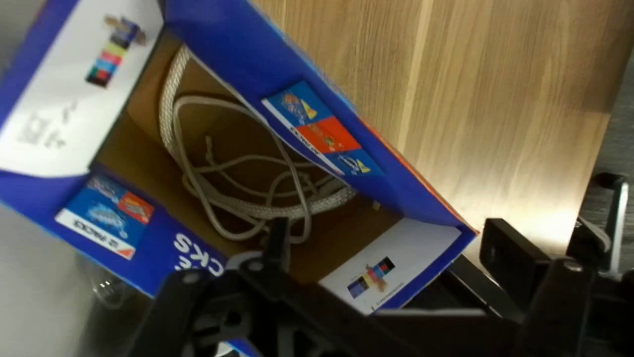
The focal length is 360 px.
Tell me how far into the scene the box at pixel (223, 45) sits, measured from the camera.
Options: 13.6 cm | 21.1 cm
21.1 cm

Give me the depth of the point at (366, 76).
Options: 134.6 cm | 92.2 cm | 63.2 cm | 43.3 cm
43.3 cm

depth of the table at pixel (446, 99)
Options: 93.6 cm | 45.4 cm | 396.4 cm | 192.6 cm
45.4 cm

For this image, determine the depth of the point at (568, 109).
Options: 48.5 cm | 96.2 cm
48.5 cm

